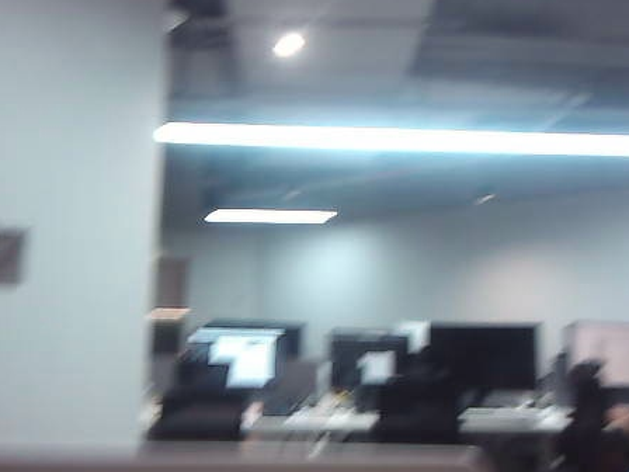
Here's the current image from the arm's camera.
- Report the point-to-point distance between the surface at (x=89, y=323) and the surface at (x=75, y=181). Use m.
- 0.64m
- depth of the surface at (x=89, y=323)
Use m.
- 2.86m
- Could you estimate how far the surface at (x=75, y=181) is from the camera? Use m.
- 2.90m
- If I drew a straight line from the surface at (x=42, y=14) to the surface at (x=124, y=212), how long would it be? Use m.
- 0.91m
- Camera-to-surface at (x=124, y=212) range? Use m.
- 3.05m
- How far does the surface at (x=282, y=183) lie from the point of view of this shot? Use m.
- 5.74m
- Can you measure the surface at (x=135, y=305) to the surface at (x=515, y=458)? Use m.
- 1.85m
